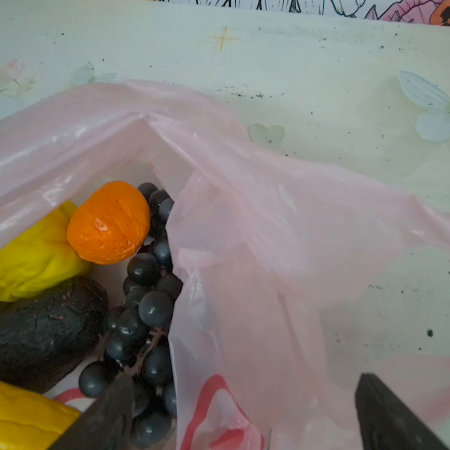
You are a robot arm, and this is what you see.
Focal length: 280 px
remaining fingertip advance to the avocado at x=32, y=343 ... 6.2 centimetres.
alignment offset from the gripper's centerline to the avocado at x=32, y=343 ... Left 12.4 centimetres, down 4.4 centimetres.
